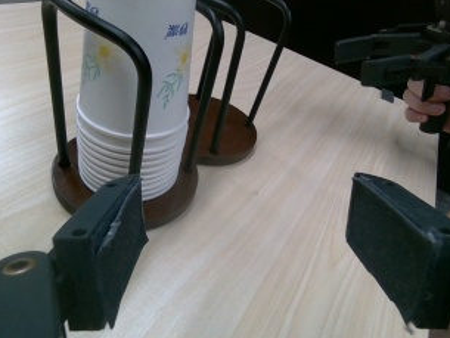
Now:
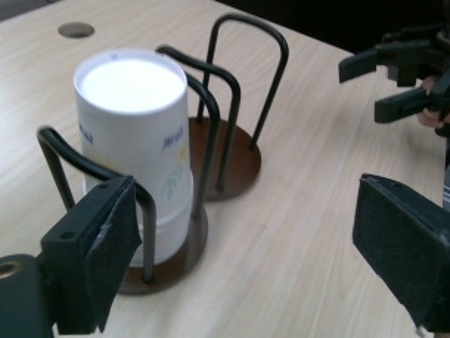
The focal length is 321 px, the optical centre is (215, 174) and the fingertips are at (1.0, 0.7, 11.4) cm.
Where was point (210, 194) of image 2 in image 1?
[202, 154]
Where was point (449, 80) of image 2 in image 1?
[432, 53]
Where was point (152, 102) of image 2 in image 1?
out of view
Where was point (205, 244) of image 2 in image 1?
[193, 195]
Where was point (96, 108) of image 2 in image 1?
out of view
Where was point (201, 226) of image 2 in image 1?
[190, 179]
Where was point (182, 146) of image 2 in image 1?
[185, 47]
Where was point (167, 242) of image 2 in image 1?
[155, 174]
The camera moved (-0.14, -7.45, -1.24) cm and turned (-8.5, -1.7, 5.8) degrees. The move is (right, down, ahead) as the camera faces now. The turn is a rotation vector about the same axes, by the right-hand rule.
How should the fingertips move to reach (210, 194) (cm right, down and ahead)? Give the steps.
In image 1: (202, 154)
Lens distortion: small
With the camera's turn undone = (202, 154) rotated by (8.5, 1.7, -5.8) degrees = (207, 106)
Parallax in y = 106 - 194 = -88 px
Pixels from centre = 106 - 174 = -68 px
Depth = (focal length × move down - pixels from centre × move ahead) / parallax = (321 × (-7.45) - (-68) × (-1.24)) / (-88) = (-2391.45 - 84.32) / (-88) = -2475.77 / (-88) = 28.1 cm
Right of the camera = (x - centre x) × depth / focal length = (210 - 215) × 28.1 / 321 = -0.4 cm
Down from the camera = (y - centre y) × depth / focal length = (194 - 174) × 28.1 / 321 = 1.8 cm
Offset = (right, down, depth) - fingertips = (-0.4, 1.8, 28.1) - (1.0, 0.7, 11.4) = (-1.4, 1.1, 16.7) cm
Between the fingers? no
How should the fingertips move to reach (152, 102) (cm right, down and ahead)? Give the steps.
In image 1: out of view, so can't triangulate
Depth by eye ≈ 14.9 cm
Right of the camera = (x - centre x) × depth / focal length = (152 - 215) × 14.9 / 321 = -2.9 cm
Down from the camera = (y - centre y) × depth / focal length = (102 - 174) × 14.9 / 321 = -3.3 cm
Offset = (right, down, depth) - fingertips = (-2.9, -3.3, 14.9) - (1.0, 0.7, 11.4) = (-3.9, -4.0, 3.5) cm
Between the fingers? no
